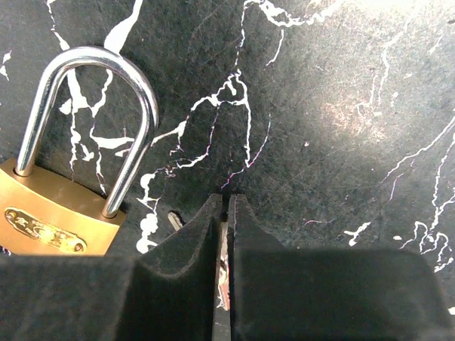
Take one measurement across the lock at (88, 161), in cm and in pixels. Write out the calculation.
Actual span ≈ 4.6 cm
Edges: (23, 138), (134, 177)
Apparent span = √((134 − 23)² + (177 − 138)²) = 118 px
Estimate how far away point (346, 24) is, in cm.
11.1
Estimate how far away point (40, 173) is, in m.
0.147
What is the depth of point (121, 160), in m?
0.146
